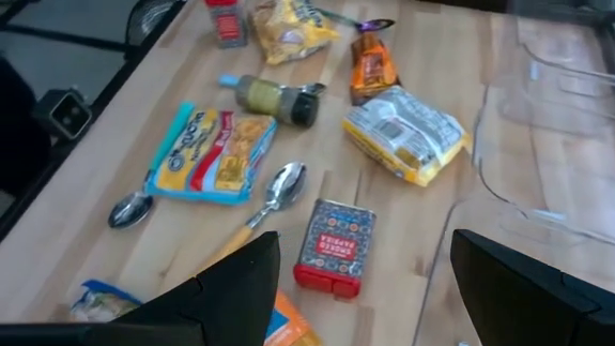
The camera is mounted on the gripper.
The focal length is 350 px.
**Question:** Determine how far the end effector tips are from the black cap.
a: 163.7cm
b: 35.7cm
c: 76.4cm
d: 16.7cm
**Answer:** b: 35.7cm

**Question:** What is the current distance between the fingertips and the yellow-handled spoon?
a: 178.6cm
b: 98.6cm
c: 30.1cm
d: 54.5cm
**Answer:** c: 30.1cm

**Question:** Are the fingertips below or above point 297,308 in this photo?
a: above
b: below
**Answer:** a: above

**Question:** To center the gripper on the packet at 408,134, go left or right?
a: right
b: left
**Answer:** a: right

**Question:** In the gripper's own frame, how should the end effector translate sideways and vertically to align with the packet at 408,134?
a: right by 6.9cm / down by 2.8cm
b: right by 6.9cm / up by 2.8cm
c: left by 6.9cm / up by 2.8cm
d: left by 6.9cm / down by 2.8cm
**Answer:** a: right by 6.9cm / down by 2.8cm

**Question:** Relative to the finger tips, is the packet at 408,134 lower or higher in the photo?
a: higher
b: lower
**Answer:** a: higher

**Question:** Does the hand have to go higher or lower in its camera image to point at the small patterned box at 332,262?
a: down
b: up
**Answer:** a: down

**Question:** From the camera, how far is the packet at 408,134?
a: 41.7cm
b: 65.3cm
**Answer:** a: 41.7cm

